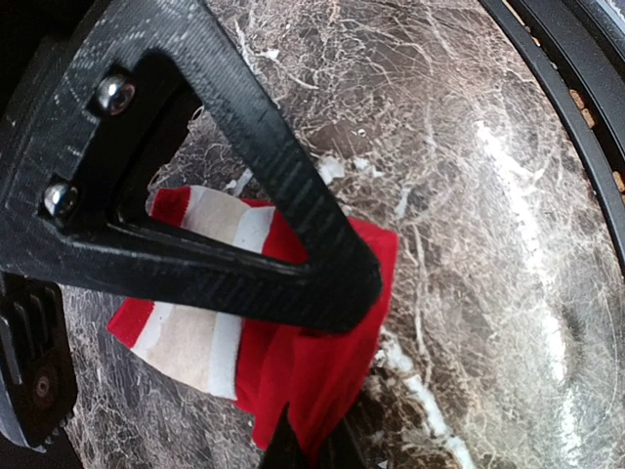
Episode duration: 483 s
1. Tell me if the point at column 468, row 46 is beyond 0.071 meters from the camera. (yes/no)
yes
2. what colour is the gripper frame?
The gripper frame is black.
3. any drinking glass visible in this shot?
No, there's no drinking glass in view.
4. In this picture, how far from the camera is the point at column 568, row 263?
approx. 0.086 meters
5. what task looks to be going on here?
The gripper seems to be grasping or handling a striped piece of fabric that looks like a sock.
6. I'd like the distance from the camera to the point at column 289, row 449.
approx. 0.065 meters
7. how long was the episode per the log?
483 s
